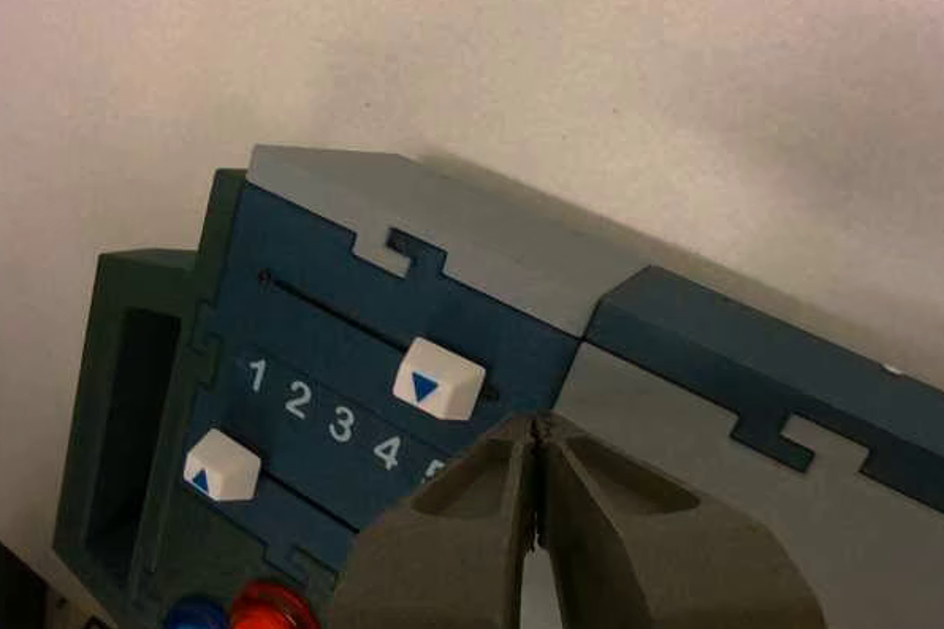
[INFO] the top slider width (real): 0.020 meters
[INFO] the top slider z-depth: 0.151 meters
